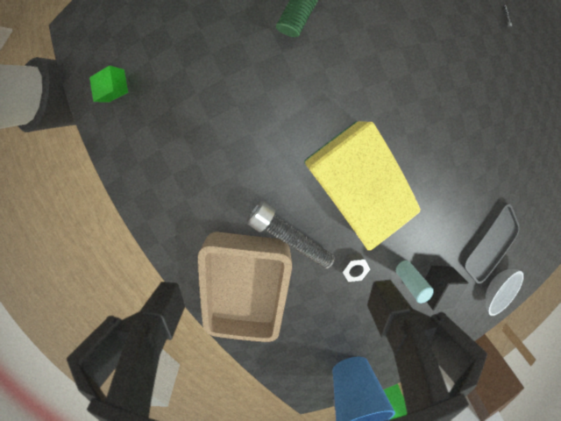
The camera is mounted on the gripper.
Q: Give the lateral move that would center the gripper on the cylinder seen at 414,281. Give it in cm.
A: right: 14.2
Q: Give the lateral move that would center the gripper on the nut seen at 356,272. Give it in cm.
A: right: 8.6
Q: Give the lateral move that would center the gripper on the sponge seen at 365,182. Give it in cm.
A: right: 7.0
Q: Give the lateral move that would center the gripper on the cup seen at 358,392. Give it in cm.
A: right: 10.9
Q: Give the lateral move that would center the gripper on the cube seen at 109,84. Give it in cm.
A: left: 14.1
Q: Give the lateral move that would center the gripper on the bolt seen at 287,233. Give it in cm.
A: right: 1.1
